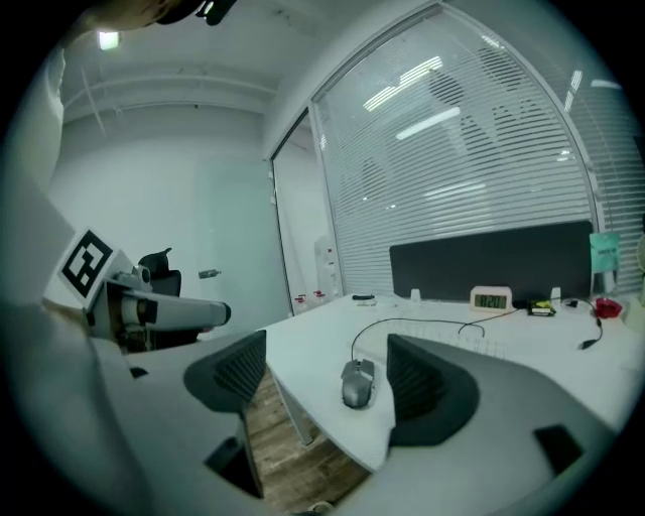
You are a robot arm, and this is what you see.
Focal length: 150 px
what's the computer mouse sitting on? the mouse is sitting on the white desk.
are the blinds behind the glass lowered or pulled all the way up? the blinds are lowered, covering most of the glass.
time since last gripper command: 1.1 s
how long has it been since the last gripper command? it's been 1.1 s since the last gripper command.
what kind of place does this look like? it looks like an office, with white walls and a big glass partition.
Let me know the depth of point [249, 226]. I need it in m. Roughly 1.54 m from the viewpoint.
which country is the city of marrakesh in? marrakesh is in morocco.
